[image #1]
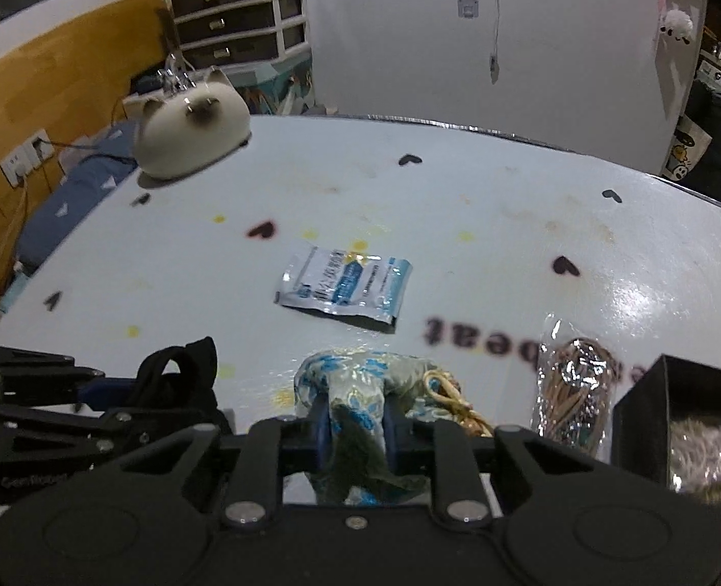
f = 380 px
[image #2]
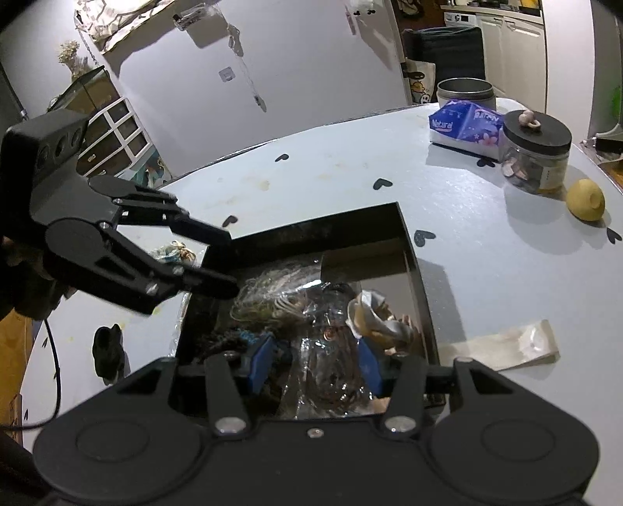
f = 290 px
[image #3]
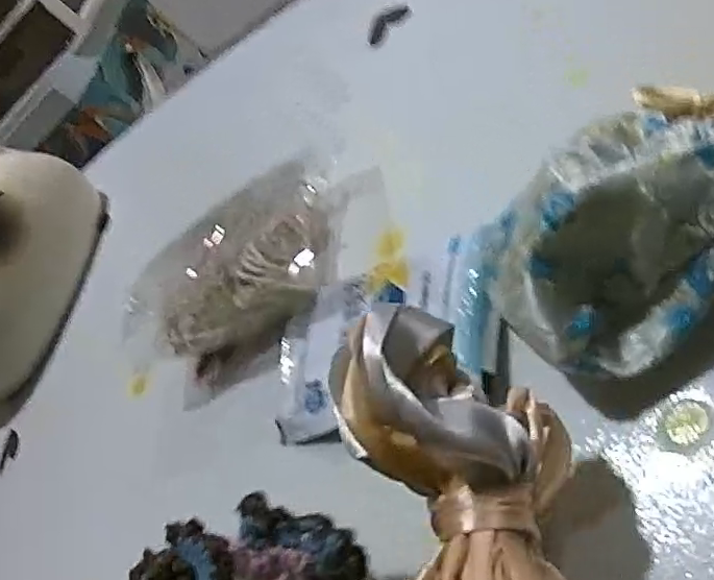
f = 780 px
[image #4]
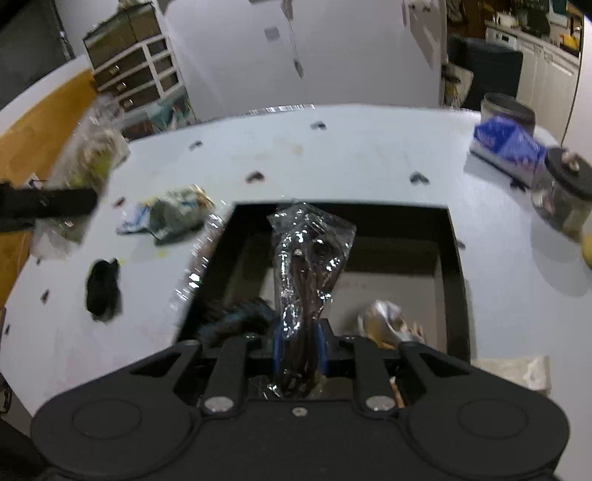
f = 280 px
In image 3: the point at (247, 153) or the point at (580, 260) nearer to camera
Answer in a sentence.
Between the point at (580, 260) and the point at (247, 153), the nearer to the camera turns out to be the point at (580, 260).
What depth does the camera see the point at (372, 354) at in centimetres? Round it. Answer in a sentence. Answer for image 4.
Relative to the camera, the point at (372, 354) sits at a depth of 8 cm.
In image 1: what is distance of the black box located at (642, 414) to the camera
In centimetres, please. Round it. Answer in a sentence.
The black box located at (642, 414) has a depth from the camera of 17 cm.
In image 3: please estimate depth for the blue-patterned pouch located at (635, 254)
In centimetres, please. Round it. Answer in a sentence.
The estimated depth of the blue-patterned pouch located at (635, 254) from the camera is 20 cm.
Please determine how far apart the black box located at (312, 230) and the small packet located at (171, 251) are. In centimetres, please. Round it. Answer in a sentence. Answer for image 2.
The actual distance between the black box located at (312, 230) and the small packet located at (171, 251) is close to 23 cm.
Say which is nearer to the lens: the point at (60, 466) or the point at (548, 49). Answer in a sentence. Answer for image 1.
Between the point at (548, 49) and the point at (60, 466), the nearer to the camera turns out to be the point at (60, 466).
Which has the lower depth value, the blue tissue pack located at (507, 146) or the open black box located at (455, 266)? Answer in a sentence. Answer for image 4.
From the camera's viewpoint, the closer of the blue tissue pack located at (507, 146) and the open black box located at (455, 266) is the open black box.
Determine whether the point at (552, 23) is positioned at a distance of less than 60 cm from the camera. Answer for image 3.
Yes.
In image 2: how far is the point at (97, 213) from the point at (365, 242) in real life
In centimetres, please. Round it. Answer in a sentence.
A straight line from the point at (365, 242) to the point at (97, 213) would be 24 cm long.
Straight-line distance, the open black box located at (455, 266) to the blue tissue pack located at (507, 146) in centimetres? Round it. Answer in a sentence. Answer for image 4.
Between the open black box located at (455, 266) and the blue tissue pack located at (507, 146), the distance is 27 cm.
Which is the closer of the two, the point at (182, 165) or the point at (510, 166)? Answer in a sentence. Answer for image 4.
In the comparison between the point at (182, 165) and the point at (510, 166), the closer to the camera is the point at (510, 166).
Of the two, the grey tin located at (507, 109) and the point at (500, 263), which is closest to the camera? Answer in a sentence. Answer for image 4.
Of the grey tin located at (507, 109) and the point at (500, 263), the camera is closer to the point at (500, 263).
